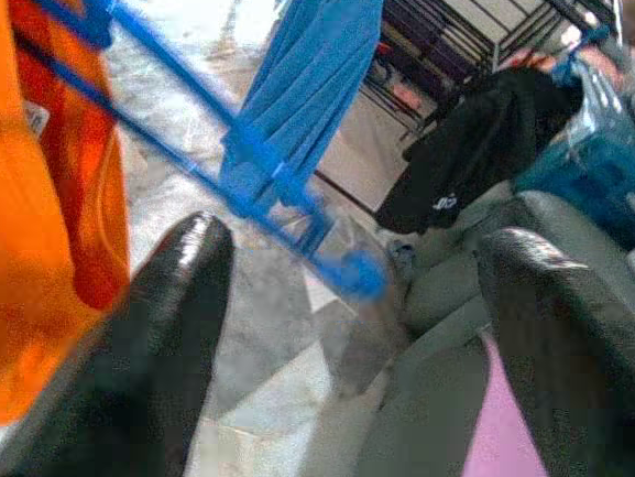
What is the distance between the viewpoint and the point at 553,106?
2.501ft

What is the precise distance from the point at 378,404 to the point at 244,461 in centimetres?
34.8

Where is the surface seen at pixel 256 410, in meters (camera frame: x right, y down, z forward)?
(-0.124, 0.350, 0.925)

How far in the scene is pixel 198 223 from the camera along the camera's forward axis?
0.299ft

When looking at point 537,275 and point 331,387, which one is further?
point 331,387

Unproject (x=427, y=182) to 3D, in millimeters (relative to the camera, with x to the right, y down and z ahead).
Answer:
(198, -102, 806)

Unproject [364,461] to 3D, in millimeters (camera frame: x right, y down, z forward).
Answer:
(95, 447, 911)

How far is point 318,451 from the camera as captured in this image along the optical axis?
0.944 m

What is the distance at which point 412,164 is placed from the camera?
2.680ft

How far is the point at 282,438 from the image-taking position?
3.023ft

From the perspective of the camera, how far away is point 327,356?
42.25 inches

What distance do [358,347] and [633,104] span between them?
970 millimetres

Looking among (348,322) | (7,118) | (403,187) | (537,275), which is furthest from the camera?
(348,322)

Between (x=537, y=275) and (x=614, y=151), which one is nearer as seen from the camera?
(x=537, y=275)

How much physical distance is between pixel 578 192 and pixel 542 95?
1.065ft

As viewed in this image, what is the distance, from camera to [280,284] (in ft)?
3.674

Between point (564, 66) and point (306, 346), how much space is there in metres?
0.768

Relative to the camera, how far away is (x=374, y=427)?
0.949 metres

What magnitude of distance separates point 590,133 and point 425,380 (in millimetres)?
628

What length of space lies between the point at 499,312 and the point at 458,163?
28.32 inches

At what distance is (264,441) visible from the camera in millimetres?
903

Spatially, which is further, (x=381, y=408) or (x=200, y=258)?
(x=381, y=408)

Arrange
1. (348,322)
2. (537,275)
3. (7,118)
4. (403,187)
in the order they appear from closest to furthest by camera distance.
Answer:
1. (537,275)
2. (7,118)
3. (403,187)
4. (348,322)
